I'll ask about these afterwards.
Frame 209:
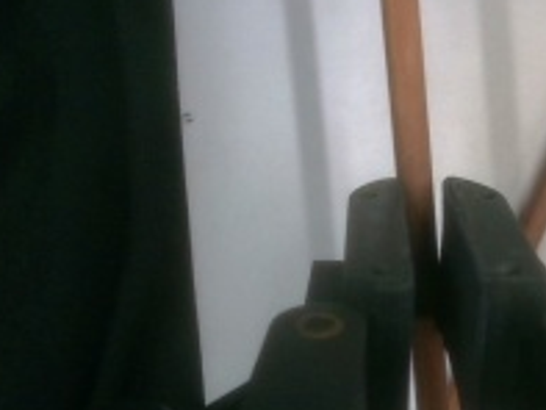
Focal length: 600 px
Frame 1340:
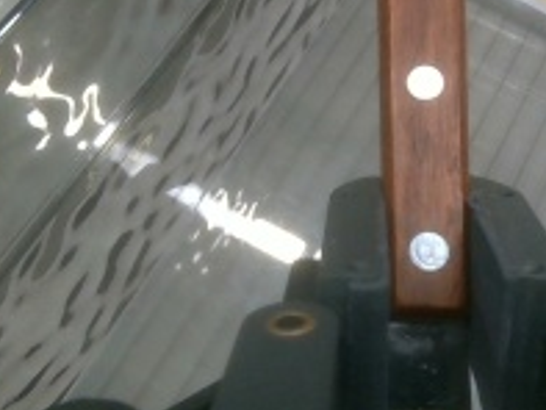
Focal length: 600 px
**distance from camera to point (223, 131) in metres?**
In this image, the depth of point (223, 131) is roughly 0.212 metres.

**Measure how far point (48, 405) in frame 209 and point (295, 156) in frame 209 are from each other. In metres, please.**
Point (48, 405) in frame 209 and point (295, 156) in frame 209 are 0.117 metres apart.

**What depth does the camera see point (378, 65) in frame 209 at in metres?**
In camera coordinates, point (378, 65) in frame 209 has a depth of 0.161 metres.

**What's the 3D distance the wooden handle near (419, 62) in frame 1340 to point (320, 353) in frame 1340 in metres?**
The vector from the wooden handle near (419, 62) in frame 1340 to point (320, 353) in frame 1340 has a length of 0.048 metres.

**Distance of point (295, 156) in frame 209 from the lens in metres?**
Looking through the camera, point (295, 156) in frame 209 is about 0.164 metres away.

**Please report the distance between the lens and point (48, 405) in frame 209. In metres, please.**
Relative to the camera, point (48, 405) in frame 209 sits at a depth of 0.207 metres.

